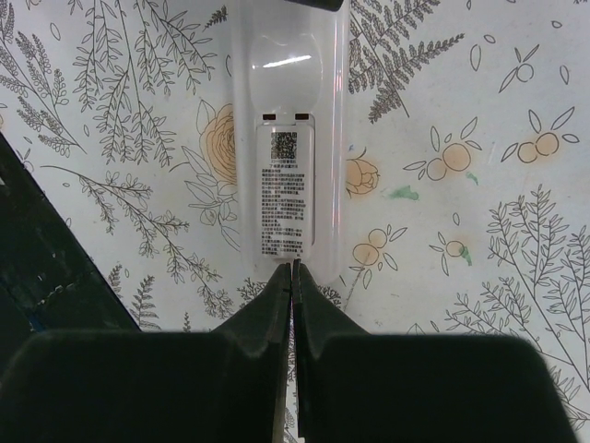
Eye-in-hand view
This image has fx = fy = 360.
[request] Assess if pixel <510, 45> is at a larger distance from the camera than pixel <495, 324>.
[reply] no
[request] Assess if pixel <111, 317> is at a larger distance from the camera than pixel <197, 46>.
[reply] yes
[request] Assess if pixel <368, 327> is at a larger distance from the camera than pixel <549, 140>.
[reply] yes
[request] Depth reading at pixel <427, 245>?
[reply] 174 mm from the camera.
